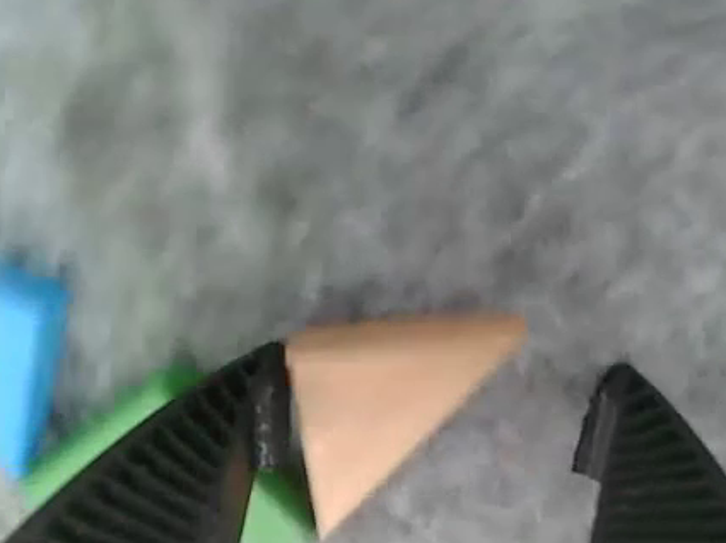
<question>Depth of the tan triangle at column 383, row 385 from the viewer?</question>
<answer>Looks like 0.116 m.</answer>
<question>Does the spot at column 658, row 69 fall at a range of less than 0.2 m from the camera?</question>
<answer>Yes</answer>
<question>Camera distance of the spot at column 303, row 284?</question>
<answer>0.117 m from the camera.</answer>
